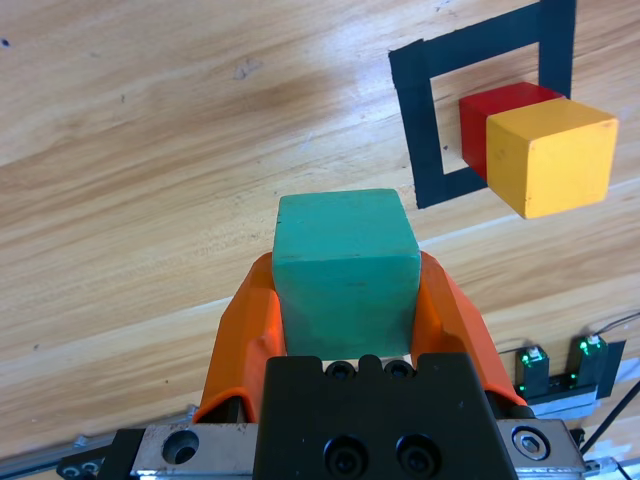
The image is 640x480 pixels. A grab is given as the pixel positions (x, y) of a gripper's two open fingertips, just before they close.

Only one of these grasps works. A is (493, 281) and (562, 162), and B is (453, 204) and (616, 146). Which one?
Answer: B

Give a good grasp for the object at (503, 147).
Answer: [[497, 218], [587, 72]]

